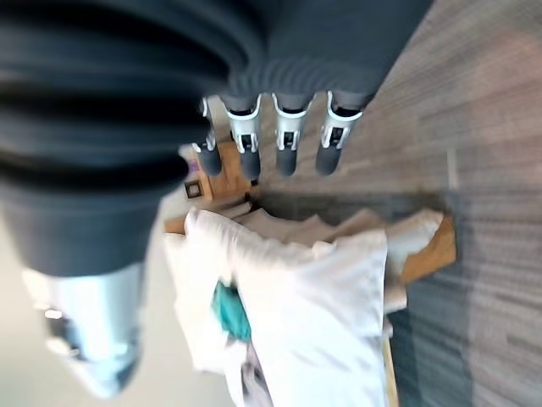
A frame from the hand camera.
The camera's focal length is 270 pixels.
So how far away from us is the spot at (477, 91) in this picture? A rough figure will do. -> About 56 cm.
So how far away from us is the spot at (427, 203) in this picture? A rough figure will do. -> About 73 cm.
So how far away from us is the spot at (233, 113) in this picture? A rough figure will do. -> About 13 cm.
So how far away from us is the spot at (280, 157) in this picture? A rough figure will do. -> About 17 cm.
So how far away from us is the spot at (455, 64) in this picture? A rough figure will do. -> About 58 cm.
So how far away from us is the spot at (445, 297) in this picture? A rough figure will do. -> About 76 cm.
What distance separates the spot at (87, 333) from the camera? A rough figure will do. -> About 11 cm.
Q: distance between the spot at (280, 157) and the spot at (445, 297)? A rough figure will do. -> About 84 cm.
